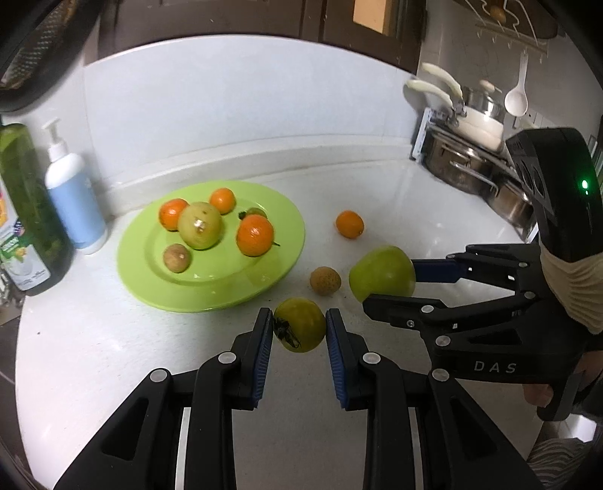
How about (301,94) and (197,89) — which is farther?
(301,94)

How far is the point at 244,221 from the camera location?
0.712ft

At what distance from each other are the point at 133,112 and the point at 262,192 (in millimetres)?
230

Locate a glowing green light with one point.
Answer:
[585,185]

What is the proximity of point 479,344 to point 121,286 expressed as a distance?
292 millimetres

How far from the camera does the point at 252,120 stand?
0.323 m

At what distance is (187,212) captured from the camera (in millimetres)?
208

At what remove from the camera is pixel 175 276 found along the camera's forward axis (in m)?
0.206

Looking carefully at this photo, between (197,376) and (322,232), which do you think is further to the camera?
(322,232)

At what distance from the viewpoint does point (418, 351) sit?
175 mm

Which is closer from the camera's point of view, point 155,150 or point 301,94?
point 155,150

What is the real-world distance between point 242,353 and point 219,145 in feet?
1.108

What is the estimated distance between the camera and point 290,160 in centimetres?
39.4

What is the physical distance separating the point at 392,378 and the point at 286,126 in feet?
1.314

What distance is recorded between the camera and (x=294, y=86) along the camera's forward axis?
310 millimetres

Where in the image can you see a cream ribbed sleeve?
(573,286)

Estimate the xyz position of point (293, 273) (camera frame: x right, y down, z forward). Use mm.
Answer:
(-5, 18, 231)

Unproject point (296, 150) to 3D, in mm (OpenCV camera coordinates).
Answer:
(-4, -189, 388)

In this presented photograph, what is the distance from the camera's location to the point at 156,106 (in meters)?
0.226
